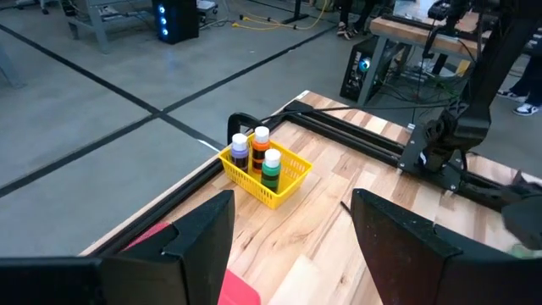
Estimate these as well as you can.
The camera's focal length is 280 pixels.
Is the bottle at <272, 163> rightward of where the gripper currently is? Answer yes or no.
No
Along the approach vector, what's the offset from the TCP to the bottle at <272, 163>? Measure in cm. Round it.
35
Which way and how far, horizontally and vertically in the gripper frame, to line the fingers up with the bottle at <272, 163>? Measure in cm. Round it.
left: 1, then down: 12
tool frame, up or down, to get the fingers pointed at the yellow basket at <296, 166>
down
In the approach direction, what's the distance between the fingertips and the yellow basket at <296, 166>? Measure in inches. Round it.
16
